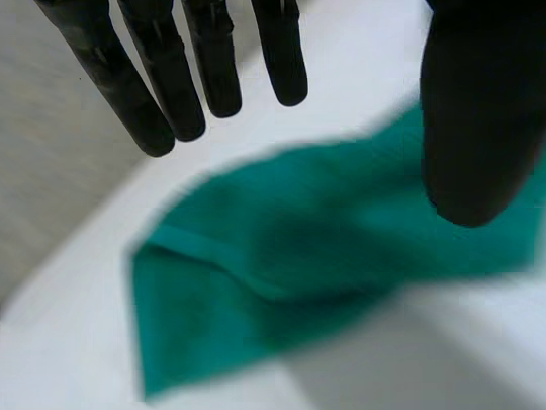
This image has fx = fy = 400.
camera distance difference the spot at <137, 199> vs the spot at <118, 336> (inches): 7.9
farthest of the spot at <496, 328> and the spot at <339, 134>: spot at <339, 134>
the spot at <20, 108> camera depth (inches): 21.6
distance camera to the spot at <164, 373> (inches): 10.5
